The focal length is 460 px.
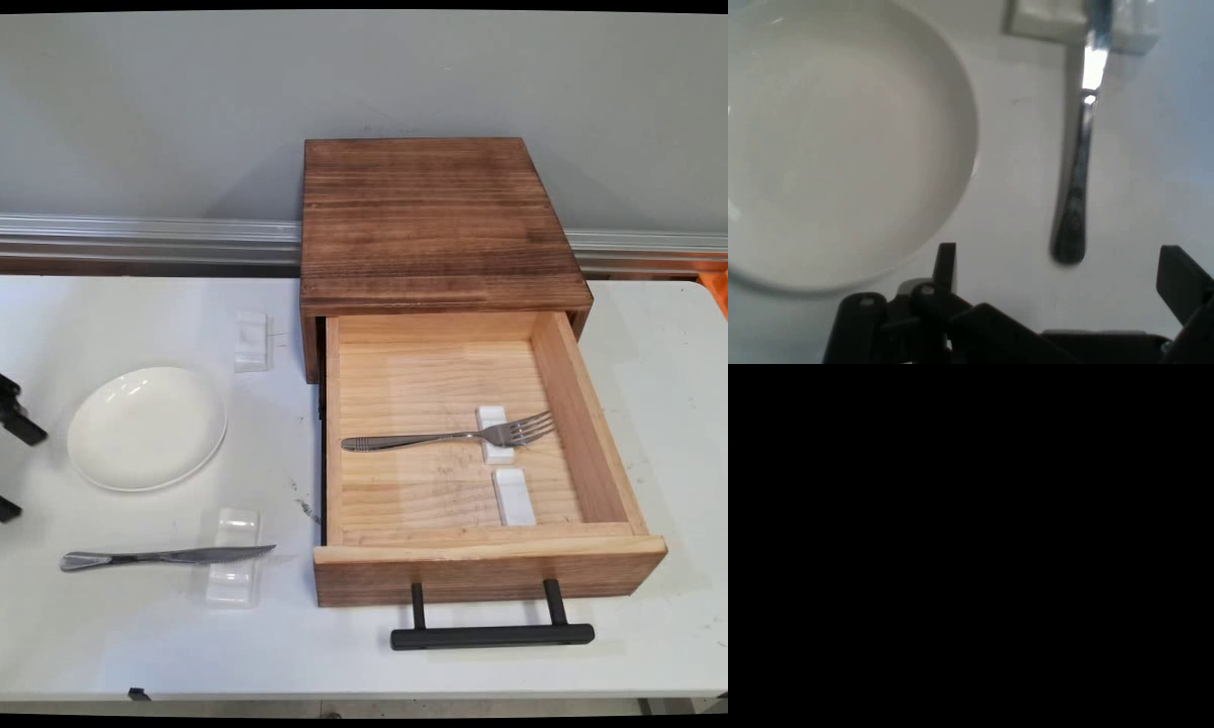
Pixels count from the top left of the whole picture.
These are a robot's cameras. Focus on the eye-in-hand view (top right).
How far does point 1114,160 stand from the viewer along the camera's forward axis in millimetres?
323

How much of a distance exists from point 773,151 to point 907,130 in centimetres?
8.3

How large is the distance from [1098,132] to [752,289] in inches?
9.69

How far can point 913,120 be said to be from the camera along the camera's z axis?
30.3cm

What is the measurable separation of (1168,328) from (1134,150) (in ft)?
0.40

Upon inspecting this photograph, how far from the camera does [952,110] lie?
29.7cm

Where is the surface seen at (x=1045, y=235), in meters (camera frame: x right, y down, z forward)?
(0.049, 0.037, 0.305)

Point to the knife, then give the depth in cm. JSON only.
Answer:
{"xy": [1076, 189], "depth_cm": 30.9}

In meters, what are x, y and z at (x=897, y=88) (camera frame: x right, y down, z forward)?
(-0.049, -0.062, 0.307)

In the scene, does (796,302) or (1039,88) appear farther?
(1039,88)

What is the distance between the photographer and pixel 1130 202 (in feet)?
1.04

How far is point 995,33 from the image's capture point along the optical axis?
33.3 cm

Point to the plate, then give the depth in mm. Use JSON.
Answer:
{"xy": [835, 144], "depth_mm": 293}

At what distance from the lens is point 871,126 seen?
0.982 ft

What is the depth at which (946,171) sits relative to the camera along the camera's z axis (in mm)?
287

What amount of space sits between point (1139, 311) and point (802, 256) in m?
0.21

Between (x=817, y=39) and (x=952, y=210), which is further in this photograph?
(x=817, y=39)

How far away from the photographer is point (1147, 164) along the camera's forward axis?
1.068 feet
